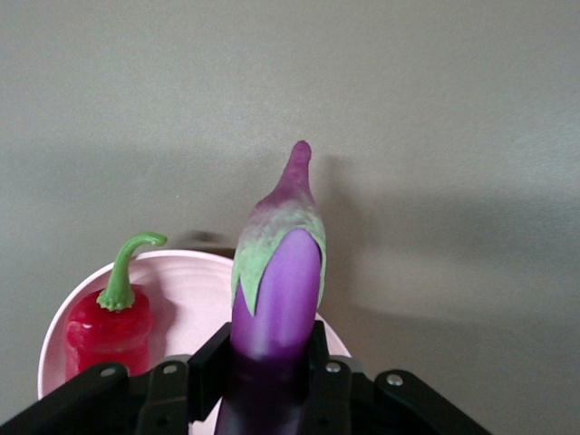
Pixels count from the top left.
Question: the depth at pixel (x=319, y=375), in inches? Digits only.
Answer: 4.4

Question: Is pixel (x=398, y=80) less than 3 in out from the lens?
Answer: no

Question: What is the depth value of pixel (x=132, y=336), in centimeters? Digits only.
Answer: 18.3

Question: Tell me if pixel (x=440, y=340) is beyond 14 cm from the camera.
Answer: yes

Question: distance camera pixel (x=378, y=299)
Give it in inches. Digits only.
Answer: 7.5

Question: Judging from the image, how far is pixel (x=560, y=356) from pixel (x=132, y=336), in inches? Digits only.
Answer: 8.6

